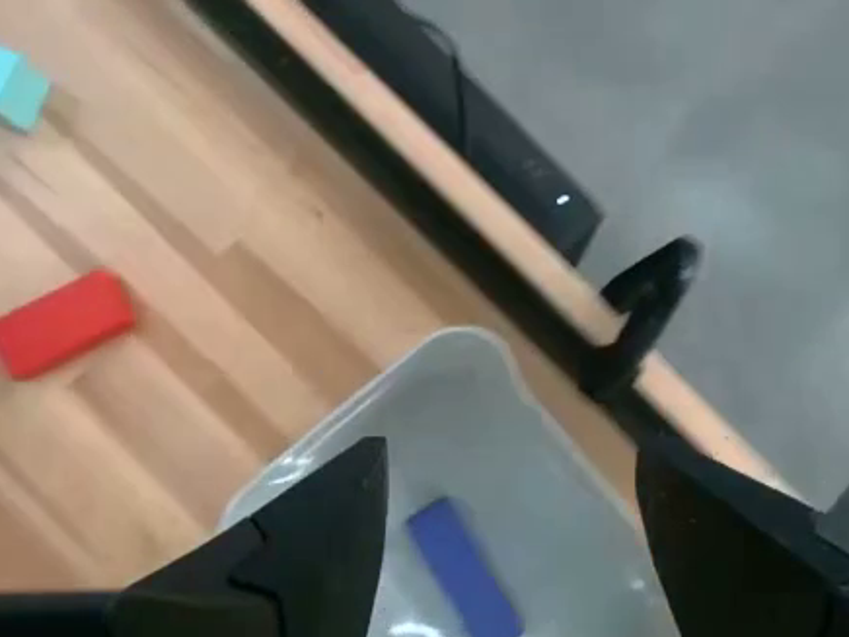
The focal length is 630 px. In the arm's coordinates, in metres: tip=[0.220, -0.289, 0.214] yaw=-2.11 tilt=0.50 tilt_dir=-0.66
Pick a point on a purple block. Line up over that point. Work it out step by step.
Purple block: at (464, 571)
Spot straight below the gripper: (451, 447)
Error right in the image: about 0.006 m
Error up in the image: about -0.061 m
Image right, in the arm's axes = (cos(yaw), sin(yaw)) = (cos(-2.11), sin(-2.11)) = (-0.513, -0.858)
Image up, in the arm's axes = (-sin(yaw), cos(yaw)) = (0.858, -0.513)
Move = error right * image right + error up * image up = 0.006 * (-0.513, -0.858) + (-0.061) * (0.858, -0.513) = (-0.055, 0.026) m
New position = tip + move = (0.220, -0.289) + (-0.055, 0.026) = (0.165, -0.263) m
Length of the move = sqrt((-0.055)^2 + 0.026^2) = 0.061 m
Lined up before the move (within 0.02 m)? 0.061 >= 0.02, so no
